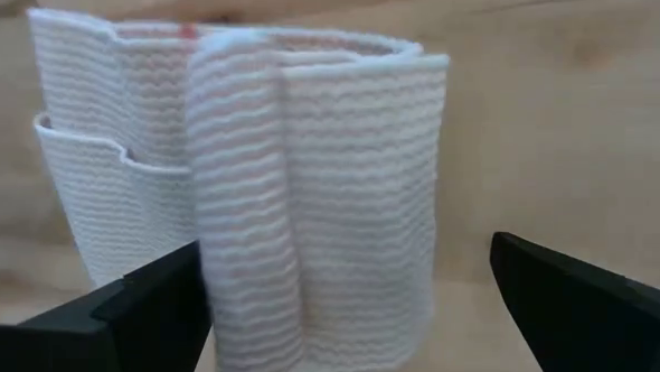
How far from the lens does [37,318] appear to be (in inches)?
2.35

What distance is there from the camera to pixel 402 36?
0.307ft

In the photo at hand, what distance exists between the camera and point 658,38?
0.263ft

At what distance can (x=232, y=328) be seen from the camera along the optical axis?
8.6 cm

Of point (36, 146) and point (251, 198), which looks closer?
point (251, 198)

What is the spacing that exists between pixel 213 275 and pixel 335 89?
0.05 meters

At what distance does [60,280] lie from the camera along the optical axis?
0.20 m

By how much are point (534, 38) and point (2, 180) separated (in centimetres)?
22.2

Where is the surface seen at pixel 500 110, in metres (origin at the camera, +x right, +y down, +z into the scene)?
(0.045, -0.020, 0.096)

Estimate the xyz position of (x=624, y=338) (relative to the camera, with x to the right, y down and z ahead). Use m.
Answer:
(0.053, 0.027, 0.065)

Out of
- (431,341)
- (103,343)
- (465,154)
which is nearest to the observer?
(103,343)

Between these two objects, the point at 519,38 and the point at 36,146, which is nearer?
the point at 519,38

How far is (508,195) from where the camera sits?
0.347 ft

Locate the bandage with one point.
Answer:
[265,173]

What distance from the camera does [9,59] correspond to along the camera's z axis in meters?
0.13

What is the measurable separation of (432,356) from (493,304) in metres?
0.04

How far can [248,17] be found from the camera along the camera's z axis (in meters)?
0.10

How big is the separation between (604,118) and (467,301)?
0.07 metres
